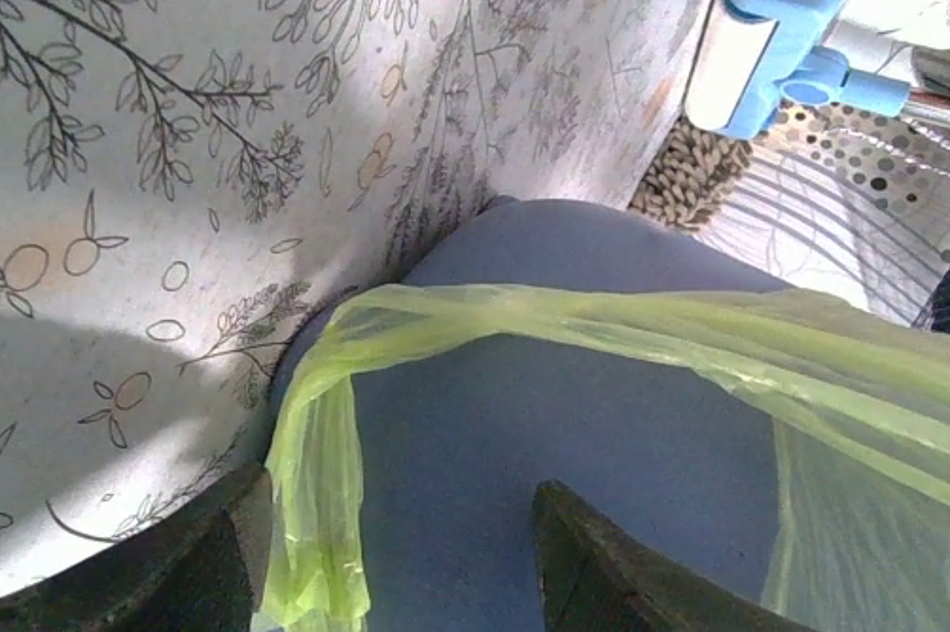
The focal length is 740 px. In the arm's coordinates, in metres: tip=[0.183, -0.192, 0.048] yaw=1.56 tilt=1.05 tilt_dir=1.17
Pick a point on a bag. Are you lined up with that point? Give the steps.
Bag: pixel (315, 511)
Spot straight below the gripper: (313, 431)
Error right in the image ~ -0.012 m
Error up in the image ~ -0.009 m
Image right, in the arm's axes = (cos(yaw), sin(yaw)) = (cos(1.56), sin(1.56)) = (0.011, 1.000)
Image up, in the arm's axes = (-sin(yaw), cos(yaw)) = (-1.000, 0.011)
Move = error right * image right + error up * image up = -0.012 * (0.011, 1.000) + (-0.009) * (-1.000, 0.011) = (0.009, -0.012) m
Target = tip + move = (0.183, -0.192) + (0.009, -0.012) = (0.192, -0.204) m
Length of the move = sqrt(0.009**2 + (-0.012)**2) = 0.015 m
Lined up (within 0.02 m)? 0.015 < 0.02, so yes
